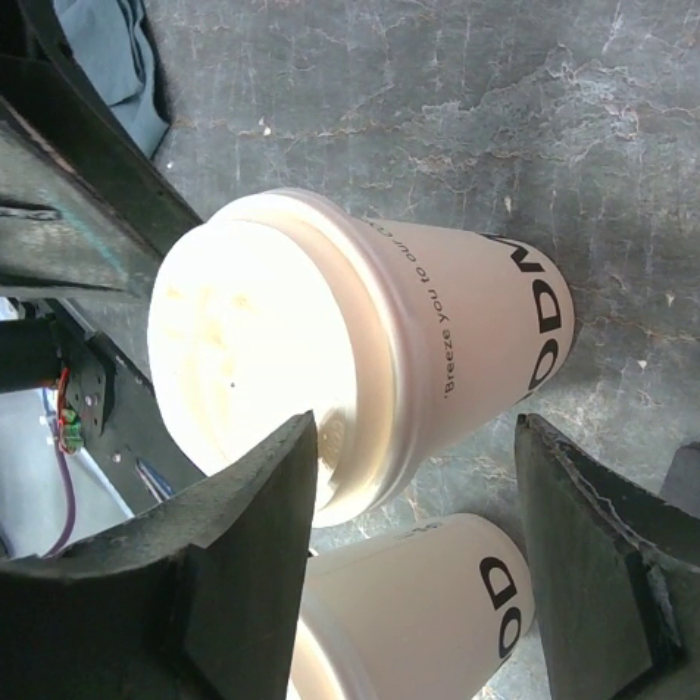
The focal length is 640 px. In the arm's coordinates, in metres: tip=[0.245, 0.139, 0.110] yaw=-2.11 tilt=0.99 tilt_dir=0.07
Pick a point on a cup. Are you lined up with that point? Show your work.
Cup: at (388, 324)
Going straight down, the gripper lands at: (416, 426)
Error right in the image ≈ -0.002 m
Error up in the image ≈ 0.025 m
Image right, in the arm's axes = (cos(yaw), sin(yaw)) = (cos(-2.11), sin(-2.11)) = (-0.513, -0.858)
Image up, in the arm's axes = (-sin(yaw), cos(yaw)) = (0.858, -0.513)
Move = error right × image right + error up × image up = -0.002 × (-0.513, -0.858) + 0.025 × (0.858, -0.513) = (0.022, -0.011) m
Target = tip + move = (0.245, 0.139) + (0.022, -0.011) = (0.267, 0.128) m
Distance to move = √(0.022² + (-0.011)²) = 0.025 m
Lined up (within 0.02 m)? 0.025 ≥ 0.02, so no
